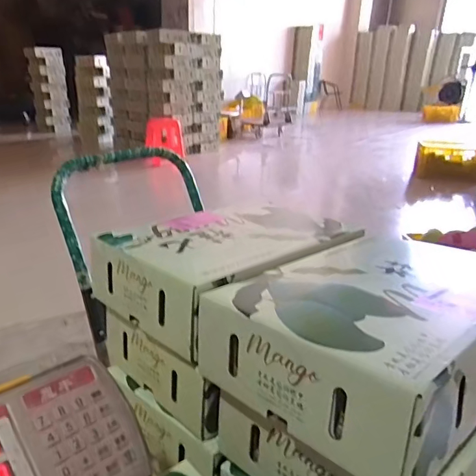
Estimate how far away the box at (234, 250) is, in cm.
76.5
